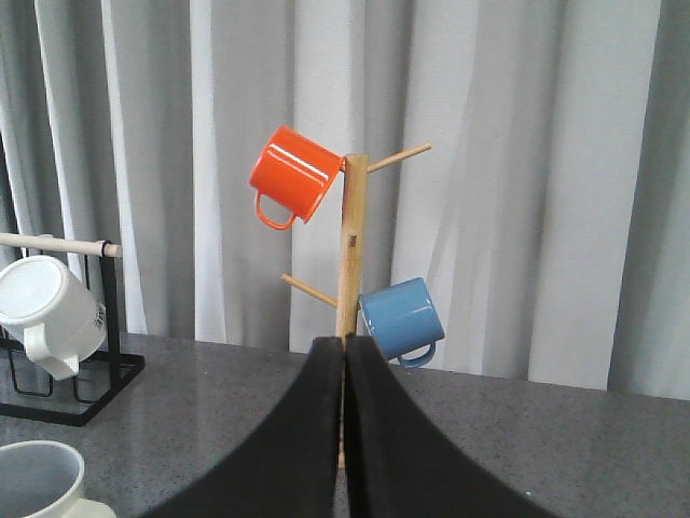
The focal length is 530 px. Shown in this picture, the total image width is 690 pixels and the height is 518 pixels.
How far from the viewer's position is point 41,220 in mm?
778

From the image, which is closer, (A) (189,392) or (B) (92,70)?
(A) (189,392)

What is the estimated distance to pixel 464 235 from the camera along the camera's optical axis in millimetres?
642

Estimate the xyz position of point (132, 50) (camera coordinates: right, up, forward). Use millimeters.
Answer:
(-261, 244, 667)

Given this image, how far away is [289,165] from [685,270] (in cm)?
47.2

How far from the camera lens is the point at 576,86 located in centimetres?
58.0

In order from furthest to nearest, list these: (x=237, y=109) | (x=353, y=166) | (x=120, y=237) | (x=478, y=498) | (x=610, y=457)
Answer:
(x=120, y=237) → (x=237, y=109) → (x=610, y=457) → (x=353, y=166) → (x=478, y=498)

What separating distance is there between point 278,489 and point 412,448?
0.065ft

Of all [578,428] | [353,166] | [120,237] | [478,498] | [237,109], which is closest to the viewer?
[478,498]

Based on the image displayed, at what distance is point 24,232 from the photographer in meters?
0.763

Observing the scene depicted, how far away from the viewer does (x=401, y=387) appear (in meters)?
0.090

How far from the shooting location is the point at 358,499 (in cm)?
7.7

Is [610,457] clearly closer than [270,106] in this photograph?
Yes

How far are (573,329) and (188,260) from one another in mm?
522

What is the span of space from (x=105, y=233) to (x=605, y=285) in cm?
67.2

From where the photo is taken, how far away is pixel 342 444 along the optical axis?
0.338ft

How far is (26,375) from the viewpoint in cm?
61.8

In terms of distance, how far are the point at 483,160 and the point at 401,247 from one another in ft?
0.474

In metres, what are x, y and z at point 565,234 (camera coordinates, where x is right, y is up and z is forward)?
(0.263, 0.014, 0.626)

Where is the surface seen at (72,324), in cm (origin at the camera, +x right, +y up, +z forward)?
(-27.0, -7.8, 53.9)

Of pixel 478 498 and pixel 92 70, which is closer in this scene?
pixel 478 498

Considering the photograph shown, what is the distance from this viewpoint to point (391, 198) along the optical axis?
0.680 meters

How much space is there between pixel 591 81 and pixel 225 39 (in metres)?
0.415
